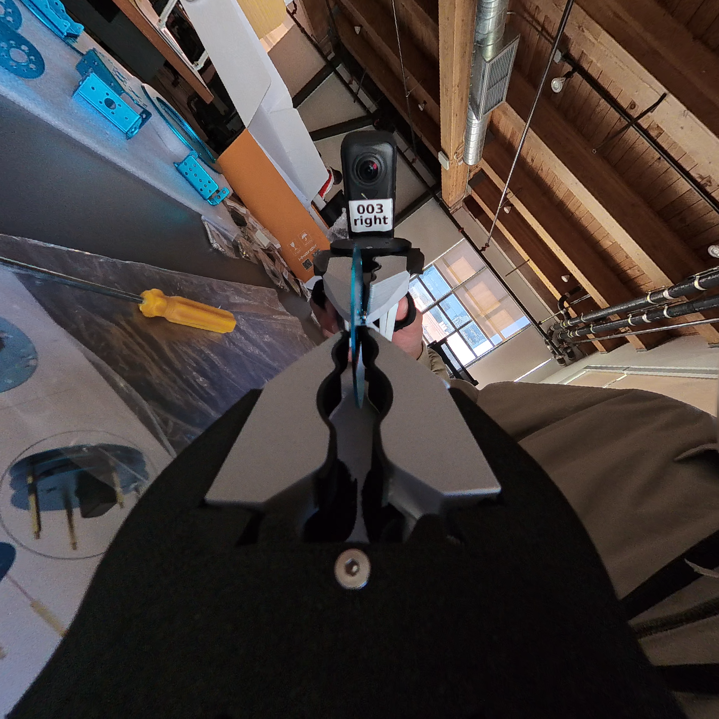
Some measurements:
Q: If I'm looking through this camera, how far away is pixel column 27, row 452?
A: It's about 10.0 cm away.
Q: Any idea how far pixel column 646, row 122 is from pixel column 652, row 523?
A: About 387.3 cm, straight-line.
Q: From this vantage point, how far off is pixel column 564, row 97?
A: 314.1 cm from the camera.
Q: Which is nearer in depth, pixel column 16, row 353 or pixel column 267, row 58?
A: Pixel column 16, row 353 sits closer.
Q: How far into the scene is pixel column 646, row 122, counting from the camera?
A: Maybe 257.8 cm.
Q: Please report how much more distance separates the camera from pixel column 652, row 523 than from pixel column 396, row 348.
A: Pixel column 652, row 523 is 13.4 cm farther back.
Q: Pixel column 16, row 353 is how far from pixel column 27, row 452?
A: That's roughly 4.1 cm.
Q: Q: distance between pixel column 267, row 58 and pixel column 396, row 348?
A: That's roughly 97.1 cm.
